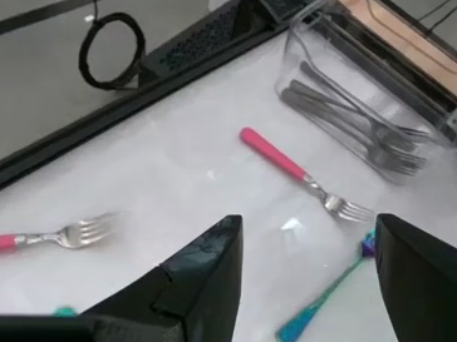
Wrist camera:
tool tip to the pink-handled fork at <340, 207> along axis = 346 millimetres
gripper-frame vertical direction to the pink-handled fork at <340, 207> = Down
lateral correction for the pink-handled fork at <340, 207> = Right
